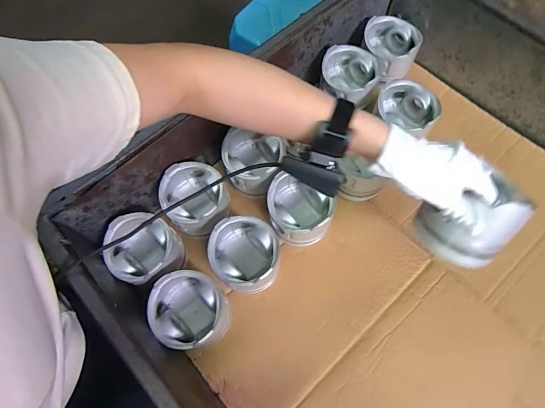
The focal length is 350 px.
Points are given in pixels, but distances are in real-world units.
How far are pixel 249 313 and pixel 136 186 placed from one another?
0.870 ft

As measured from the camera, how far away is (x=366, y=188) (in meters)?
0.59

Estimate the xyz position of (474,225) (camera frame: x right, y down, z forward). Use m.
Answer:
(0.213, 0.022, 0.376)

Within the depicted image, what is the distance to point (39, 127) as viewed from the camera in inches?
8.58

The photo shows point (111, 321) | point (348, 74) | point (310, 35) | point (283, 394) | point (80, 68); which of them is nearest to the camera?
point (80, 68)

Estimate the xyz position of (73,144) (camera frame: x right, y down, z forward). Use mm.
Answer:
(-138, -41, 244)

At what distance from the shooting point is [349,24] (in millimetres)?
659

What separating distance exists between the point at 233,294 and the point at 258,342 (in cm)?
8.4

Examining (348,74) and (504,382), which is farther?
(348,74)

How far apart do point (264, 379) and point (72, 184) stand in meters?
0.38

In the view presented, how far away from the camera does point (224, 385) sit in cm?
51.9

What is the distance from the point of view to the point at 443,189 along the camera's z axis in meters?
0.36

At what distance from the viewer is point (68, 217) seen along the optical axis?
1.550ft

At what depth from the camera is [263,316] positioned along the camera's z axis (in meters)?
0.56

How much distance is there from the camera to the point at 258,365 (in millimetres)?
531

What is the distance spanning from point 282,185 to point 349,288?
198 millimetres

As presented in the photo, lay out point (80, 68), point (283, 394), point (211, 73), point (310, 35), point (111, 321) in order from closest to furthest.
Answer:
1. point (80, 68)
2. point (211, 73)
3. point (111, 321)
4. point (283, 394)
5. point (310, 35)

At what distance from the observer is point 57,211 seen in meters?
0.46

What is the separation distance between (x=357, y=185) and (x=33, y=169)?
1.509 ft

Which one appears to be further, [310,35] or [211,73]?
[310,35]

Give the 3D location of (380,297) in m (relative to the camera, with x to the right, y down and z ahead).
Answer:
(0.169, 0.148, 0.556)

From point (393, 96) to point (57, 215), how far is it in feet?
1.90

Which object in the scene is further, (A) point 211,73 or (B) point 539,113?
(B) point 539,113
